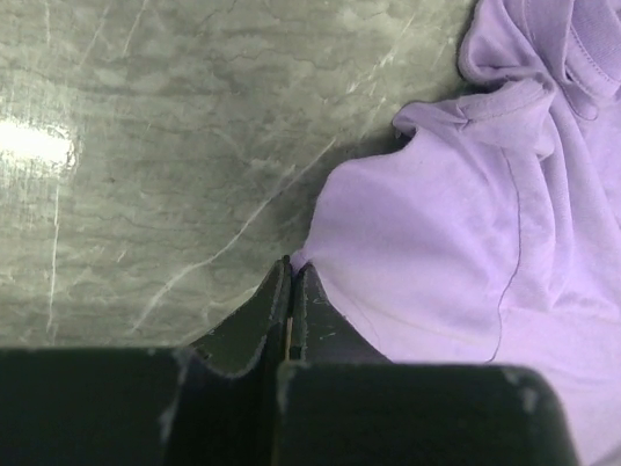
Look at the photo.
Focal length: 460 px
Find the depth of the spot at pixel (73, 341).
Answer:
about 8.2 inches
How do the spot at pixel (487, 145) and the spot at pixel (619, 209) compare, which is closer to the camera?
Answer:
the spot at pixel (487, 145)
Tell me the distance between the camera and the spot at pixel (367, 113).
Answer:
about 7.9 inches
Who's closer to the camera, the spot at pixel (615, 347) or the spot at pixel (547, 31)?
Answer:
the spot at pixel (547, 31)
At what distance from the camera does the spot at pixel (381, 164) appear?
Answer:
about 7.6 inches
